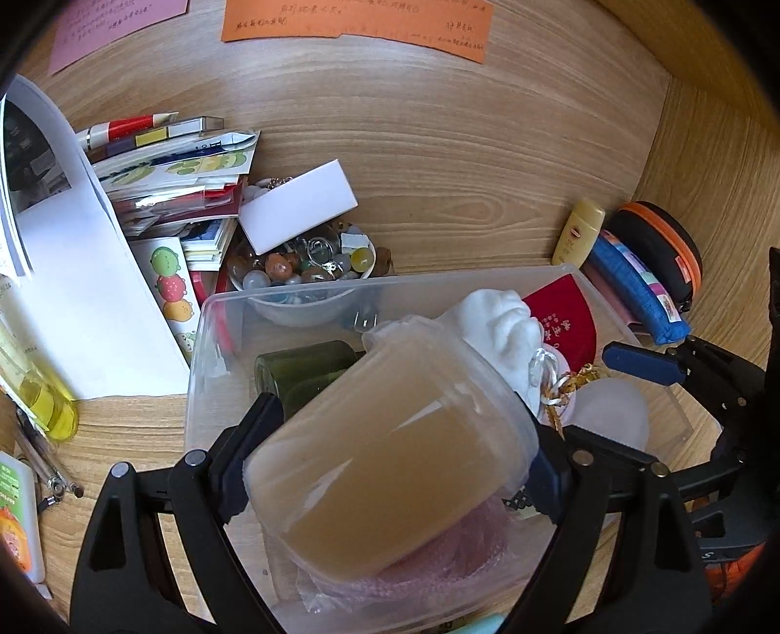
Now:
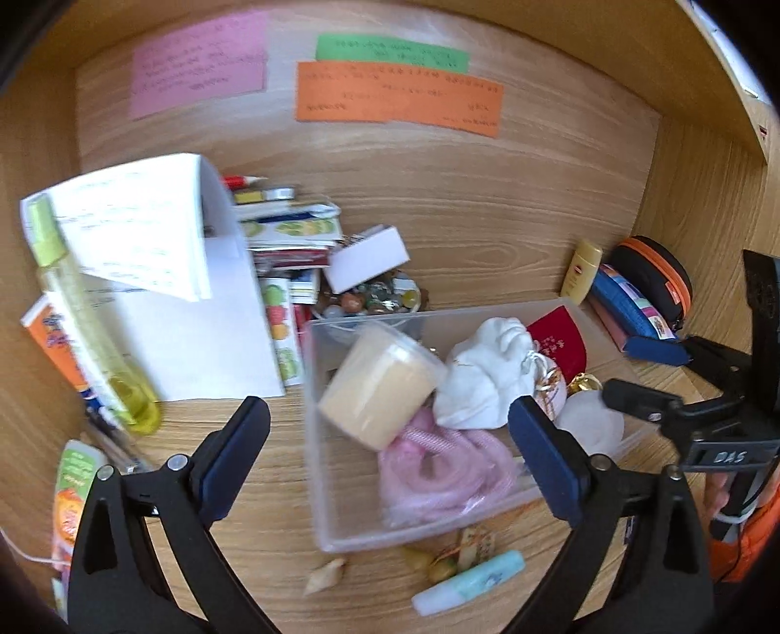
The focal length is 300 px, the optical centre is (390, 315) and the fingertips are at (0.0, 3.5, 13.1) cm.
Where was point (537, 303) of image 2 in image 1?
[531, 270]
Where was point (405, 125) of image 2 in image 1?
[362, 41]
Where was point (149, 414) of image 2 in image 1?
[65, 416]
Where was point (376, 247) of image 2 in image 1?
[311, 190]
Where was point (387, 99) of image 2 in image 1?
[339, 10]
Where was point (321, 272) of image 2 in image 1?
[236, 226]
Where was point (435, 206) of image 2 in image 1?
[401, 143]
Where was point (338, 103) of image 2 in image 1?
[275, 18]
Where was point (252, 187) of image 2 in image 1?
[160, 124]
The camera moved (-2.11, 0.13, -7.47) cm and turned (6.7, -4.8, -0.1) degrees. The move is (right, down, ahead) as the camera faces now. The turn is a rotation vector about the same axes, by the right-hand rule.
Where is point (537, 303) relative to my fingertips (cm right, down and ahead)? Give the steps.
In image 1: (531, 270)
Lens distortion: too large to triangulate
Depth ~ 26.2 cm
Right of the camera ~ 14.1 cm
Down from the camera ~ -1.1 cm
Offset = (right, down, depth) - fingertips = (14.1, -1.1, 26.2) - (0.0, 3.5, 13.1) = (14.1, -4.6, 13.1) cm
Between the fingers? no
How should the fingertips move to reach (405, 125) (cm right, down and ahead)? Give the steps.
In image 1: (362, 41)
Lens distortion: too large to triangulate
Depth ~ 25.0 cm
Right of the camera ~ 1.5 cm
Down from the camera ~ -18.5 cm
Offset = (right, down, depth) - fingertips = (1.5, -18.5, 25.0) - (0.0, 3.5, 13.1) = (1.5, -22.0, 11.9) cm
Between the fingers? no
